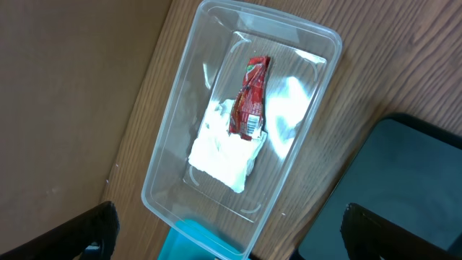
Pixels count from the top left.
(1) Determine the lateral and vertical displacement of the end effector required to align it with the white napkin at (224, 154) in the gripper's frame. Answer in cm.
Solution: The gripper should go 1.0 cm to the left and 13.6 cm down.
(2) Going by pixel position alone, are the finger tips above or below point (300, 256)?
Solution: The finger tips appear above point (300, 256) in the image.
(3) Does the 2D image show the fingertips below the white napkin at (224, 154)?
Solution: Yes.
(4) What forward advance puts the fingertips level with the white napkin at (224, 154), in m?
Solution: Roughly 0.276 m ahead of the tips.
